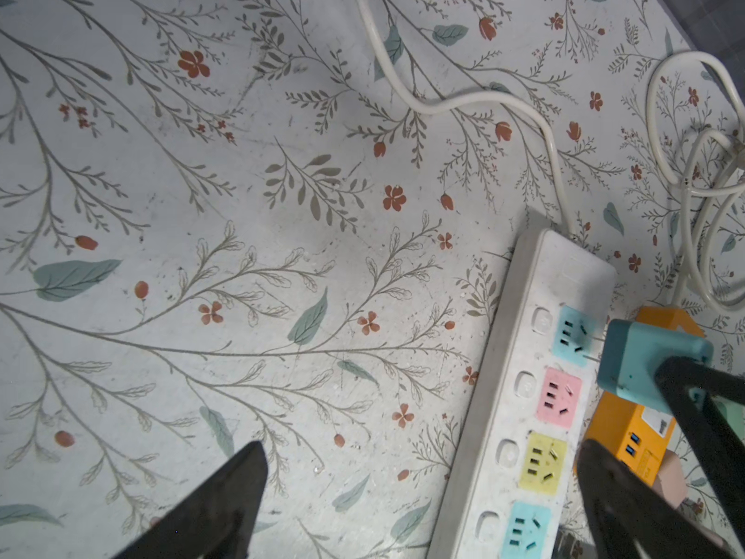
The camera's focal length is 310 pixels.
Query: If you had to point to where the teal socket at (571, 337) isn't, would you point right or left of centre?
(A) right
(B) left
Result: B
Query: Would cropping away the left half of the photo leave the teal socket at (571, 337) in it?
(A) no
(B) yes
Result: B
